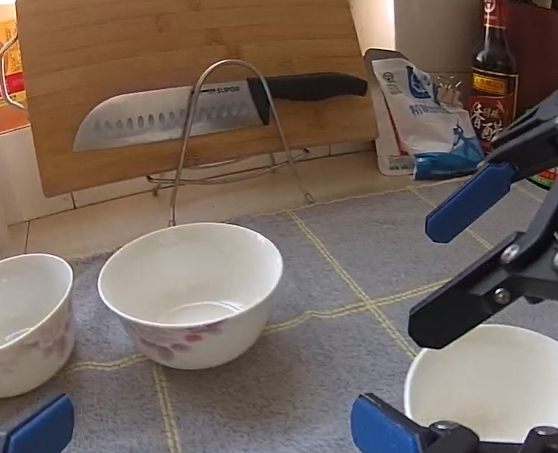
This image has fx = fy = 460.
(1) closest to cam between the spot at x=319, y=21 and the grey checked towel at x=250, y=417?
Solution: The grey checked towel at x=250, y=417.
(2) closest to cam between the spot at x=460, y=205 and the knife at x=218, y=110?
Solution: The spot at x=460, y=205.
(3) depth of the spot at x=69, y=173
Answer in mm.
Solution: 391 millimeters.
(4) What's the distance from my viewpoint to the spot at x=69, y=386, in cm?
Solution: 24.7 centimeters.
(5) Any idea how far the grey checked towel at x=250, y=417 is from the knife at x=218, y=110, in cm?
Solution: 29.4 centimeters.
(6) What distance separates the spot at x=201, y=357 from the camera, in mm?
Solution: 246 millimeters.
